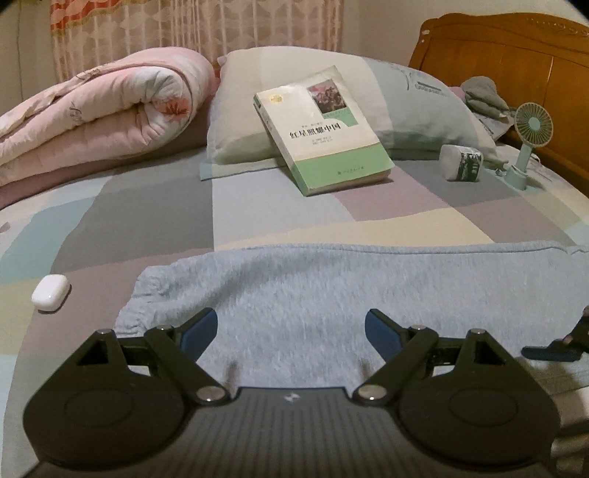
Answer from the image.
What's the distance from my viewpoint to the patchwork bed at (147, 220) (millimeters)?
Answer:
Close to 348 mm.
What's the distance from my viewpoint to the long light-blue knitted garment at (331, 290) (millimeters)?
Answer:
Close to 245 mm.
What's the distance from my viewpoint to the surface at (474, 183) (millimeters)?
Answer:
Close to 438 mm.
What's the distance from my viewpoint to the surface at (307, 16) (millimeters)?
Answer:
Close to 1567 mm.
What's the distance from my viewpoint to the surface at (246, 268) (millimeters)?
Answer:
Close to 238 mm.
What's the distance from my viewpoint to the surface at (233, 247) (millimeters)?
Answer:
Close to 296 mm.
